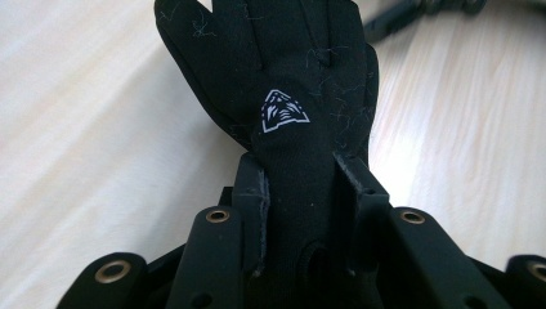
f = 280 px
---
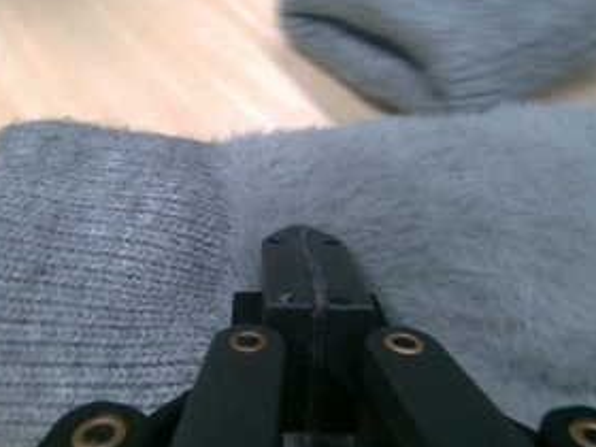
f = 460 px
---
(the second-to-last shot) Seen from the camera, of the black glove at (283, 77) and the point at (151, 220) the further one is the point at (151, 220).
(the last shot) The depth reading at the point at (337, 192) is 12.3 centimetres.
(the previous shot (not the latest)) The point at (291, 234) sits 8.2 centimetres from the camera.
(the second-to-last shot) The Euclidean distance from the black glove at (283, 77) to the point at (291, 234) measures 5.8 centimetres.
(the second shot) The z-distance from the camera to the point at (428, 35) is 15.3 centimetres.
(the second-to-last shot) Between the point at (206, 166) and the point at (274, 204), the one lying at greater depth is the point at (206, 166).
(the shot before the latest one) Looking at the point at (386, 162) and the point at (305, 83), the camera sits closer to the point at (305, 83).
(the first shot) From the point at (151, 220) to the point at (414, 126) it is 18.2 centimetres.
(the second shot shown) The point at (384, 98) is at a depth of 15.6 centimetres.
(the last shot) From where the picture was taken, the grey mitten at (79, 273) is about 9.6 centimetres away.
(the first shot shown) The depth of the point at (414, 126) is 19.9 centimetres.
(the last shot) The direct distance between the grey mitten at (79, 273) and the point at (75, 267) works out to 0.2 centimetres.
